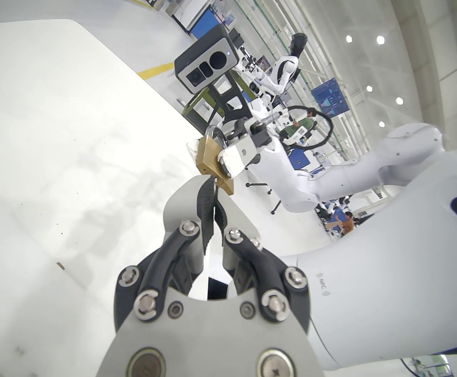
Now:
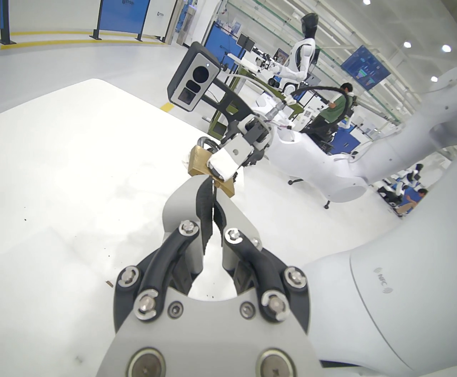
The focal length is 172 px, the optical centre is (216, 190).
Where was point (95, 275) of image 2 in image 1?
[43, 255]
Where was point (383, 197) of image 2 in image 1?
[317, 212]
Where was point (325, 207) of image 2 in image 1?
[272, 212]
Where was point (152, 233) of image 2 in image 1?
[116, 214]
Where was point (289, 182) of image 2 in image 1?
[246, 184]
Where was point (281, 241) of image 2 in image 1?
hidden
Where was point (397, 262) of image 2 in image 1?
[336, 270]
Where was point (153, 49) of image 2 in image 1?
[140, 9]
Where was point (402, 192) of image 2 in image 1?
[333, 212]
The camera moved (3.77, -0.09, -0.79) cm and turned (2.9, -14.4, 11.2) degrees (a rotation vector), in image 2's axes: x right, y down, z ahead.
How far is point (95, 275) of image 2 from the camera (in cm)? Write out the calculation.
Match in image 1: (43, 255)
Lens distortion: too large to triangulate
Depth: about 22.5 cm
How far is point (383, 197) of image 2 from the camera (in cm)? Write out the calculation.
Match in image 1: (317, 212)
Lens distortion: too large to triangulate
Depth: about 444.8 cm
